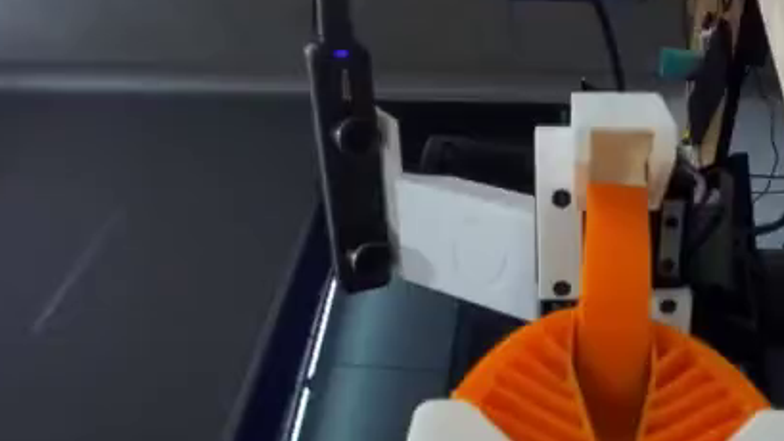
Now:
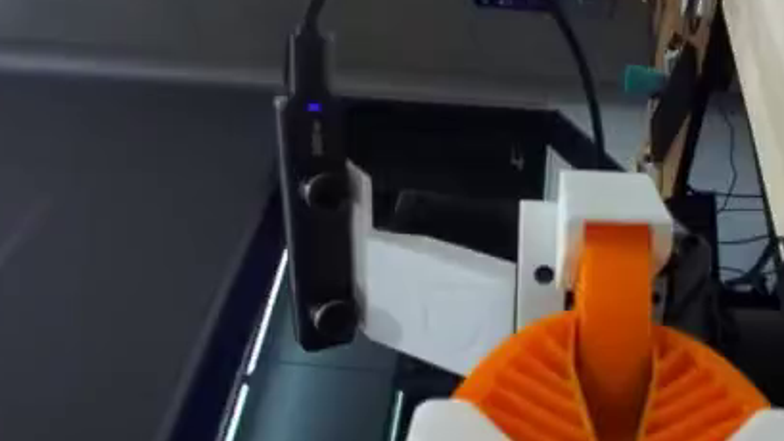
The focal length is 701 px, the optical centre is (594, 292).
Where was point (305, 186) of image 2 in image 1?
[336, 132]
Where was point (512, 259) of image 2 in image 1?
[531, 192]
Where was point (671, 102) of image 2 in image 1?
[708, 82]
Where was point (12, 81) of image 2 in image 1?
[83, 104]
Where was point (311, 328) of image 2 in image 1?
[348, 269]
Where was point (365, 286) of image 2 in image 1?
[397, 228]
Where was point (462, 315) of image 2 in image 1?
[488, 248]
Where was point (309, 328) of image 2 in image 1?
[347, 269]
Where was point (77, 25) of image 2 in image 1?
[139, 47]
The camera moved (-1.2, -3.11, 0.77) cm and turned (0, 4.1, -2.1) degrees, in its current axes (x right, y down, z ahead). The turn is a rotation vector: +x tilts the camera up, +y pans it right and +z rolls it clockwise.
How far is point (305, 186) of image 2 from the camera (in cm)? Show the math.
Same point in image 1: (336, 132)
Lens distortion: small
Without the rotation = (336, 132) rotated by (0, -4.1, 2.1) degrees = (284, 117)
Disparity in y = 117 − 186 = -69 px
Pixels from centre = 117 − 292 = -175 px
Depth = (focal length × move down − pixels from centre × move ahead) ÷ disparity = (701 × (-3.11) − (-175) × 0.77) ÷ (-69) = (-2180.11 − (-134.75)) ÷ (-69) = -2045.36 ÷ (-69) = 29.6 cm
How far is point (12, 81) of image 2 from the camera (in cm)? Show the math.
Same point in image 1: (83, 104)
Lens distortion: small
Without the rotation = (83, 104) rotated by (0, -4.1, 2.1) degrees = (10, 73)
Disparity in y = 73 − 81 = -8 px, too small to triangulate
Estimated depth ≈ 240.4 cm
